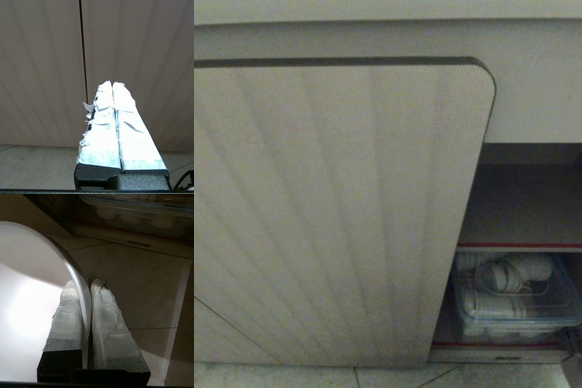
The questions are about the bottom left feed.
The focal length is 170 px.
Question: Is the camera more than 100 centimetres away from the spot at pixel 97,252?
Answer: no

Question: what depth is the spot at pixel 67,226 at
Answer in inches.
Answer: Estimated at 22.3 inches.

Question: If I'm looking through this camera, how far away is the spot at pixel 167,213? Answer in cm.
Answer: Roughly 36.5 centimetres.

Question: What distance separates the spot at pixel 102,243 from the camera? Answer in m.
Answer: Somewhere near 0.671 metres.

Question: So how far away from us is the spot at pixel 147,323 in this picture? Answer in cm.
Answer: Depth: 63.7 centimetres.

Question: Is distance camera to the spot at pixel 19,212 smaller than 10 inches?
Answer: no

